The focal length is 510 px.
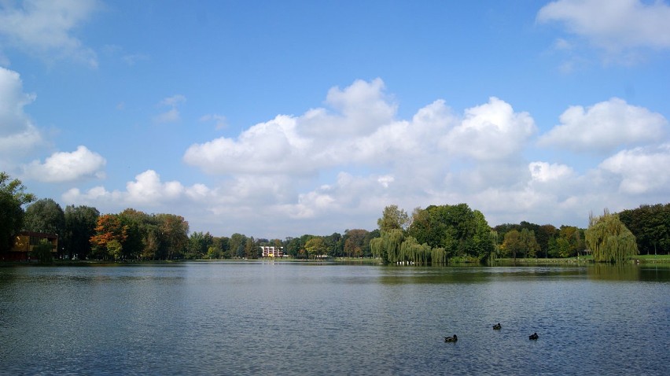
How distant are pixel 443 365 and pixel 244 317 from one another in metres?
11.7

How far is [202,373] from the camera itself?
14.1m

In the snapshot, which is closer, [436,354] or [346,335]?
[436,354]

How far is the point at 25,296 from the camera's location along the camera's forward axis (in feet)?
103

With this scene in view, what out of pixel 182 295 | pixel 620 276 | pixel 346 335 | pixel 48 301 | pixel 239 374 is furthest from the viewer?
pixel 620 276

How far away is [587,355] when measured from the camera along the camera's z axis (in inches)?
640

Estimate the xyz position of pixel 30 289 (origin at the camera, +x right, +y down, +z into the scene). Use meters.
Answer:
(-21.32, 7.07, 35.88)

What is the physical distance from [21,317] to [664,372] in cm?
2486

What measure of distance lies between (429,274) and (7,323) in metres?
44.0

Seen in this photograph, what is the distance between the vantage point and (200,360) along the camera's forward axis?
15523mm

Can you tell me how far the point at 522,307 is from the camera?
1083 inches

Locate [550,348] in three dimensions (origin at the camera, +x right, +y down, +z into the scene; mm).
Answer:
(7282, 5425, 17297)

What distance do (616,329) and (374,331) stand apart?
9766mm

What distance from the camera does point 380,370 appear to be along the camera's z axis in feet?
47.5

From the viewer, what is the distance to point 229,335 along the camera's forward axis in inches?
766

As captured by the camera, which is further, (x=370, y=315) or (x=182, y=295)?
(x=182, y=295)

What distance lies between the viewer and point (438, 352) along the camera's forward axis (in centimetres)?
1661

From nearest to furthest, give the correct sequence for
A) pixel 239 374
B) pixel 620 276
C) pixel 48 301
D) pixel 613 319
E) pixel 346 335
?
pixel 239 374, pixel 346 335, pixel 613 319, pixel 48 301, pixel 620 276

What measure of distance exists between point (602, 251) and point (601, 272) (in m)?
23.2

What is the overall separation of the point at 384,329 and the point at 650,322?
1177 centimetres

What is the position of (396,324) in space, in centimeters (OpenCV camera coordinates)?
(265, 586, 2202)

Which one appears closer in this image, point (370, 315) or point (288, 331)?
point (288, 331)

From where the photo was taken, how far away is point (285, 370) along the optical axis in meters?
14.5
